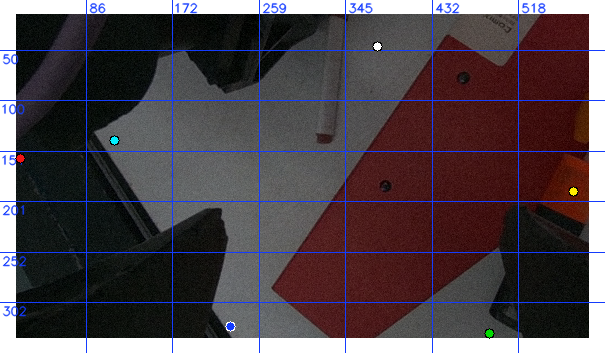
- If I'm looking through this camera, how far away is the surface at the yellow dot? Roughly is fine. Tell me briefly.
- I'd estimate 25 cm.
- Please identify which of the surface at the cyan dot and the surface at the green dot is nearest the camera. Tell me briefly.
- It looks like the surface at the green dot is nearer.
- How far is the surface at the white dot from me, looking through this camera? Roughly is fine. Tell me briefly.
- About 33 cm.
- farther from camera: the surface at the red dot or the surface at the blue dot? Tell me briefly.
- The surface at the red dot is further.
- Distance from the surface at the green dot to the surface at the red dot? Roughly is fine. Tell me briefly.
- ~47 cm
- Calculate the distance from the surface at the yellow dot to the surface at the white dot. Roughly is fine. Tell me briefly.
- About 17 cm apart.
